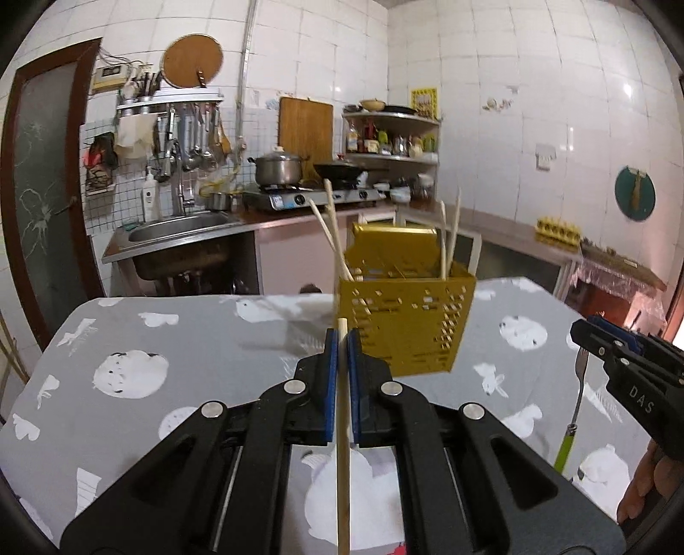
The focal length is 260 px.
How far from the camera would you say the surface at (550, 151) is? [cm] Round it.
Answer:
117 centimetres
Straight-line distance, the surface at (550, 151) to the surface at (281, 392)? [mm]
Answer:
1926 millimetres
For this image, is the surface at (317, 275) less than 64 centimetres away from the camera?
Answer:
No
